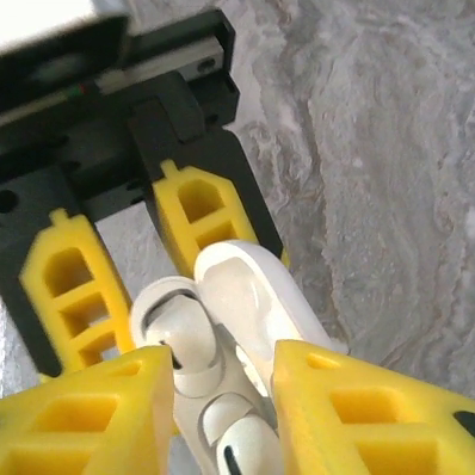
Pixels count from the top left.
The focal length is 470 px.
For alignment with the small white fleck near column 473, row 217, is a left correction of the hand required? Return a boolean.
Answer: false
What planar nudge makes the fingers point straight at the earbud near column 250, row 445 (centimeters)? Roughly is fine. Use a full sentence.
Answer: Relative to where the gripper currently aims, the earbud near column 250, row 445 lies 1 centimeter to the right and 2 centimeters down.
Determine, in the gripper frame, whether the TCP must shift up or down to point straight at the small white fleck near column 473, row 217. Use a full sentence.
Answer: In gripper coordinates, pointing straight at the small white fleck near column 473, row 217 requires the gripper to move down.
